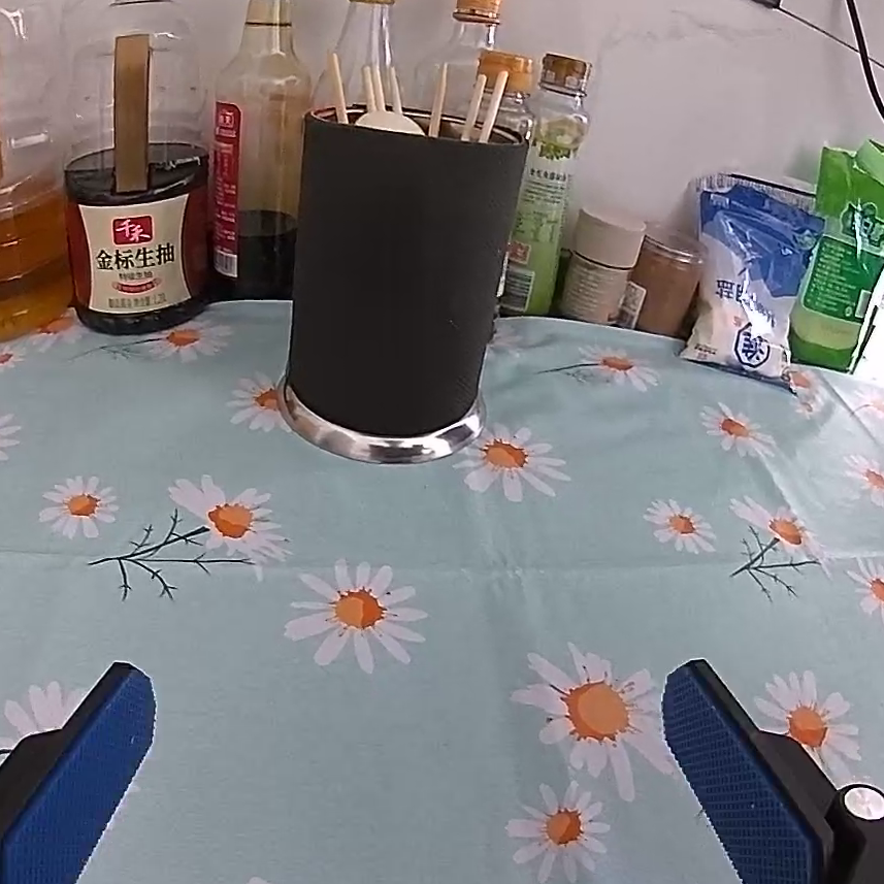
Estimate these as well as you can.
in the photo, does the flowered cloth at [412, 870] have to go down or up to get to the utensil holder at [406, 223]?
up
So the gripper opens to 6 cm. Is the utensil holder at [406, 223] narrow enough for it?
nope
